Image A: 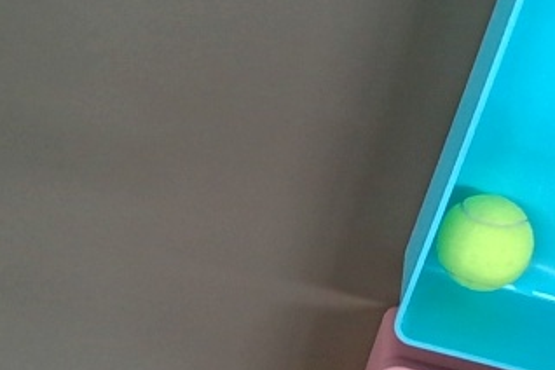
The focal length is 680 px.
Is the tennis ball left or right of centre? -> right
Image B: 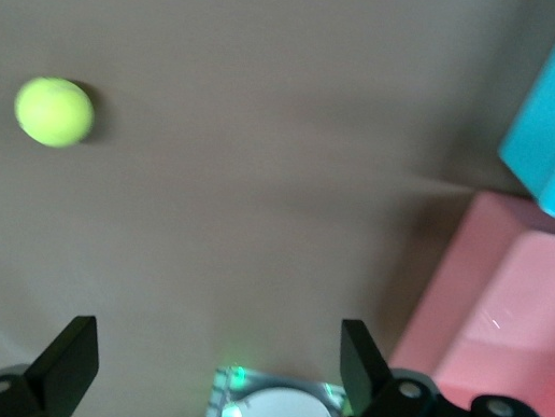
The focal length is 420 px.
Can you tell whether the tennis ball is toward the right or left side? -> left
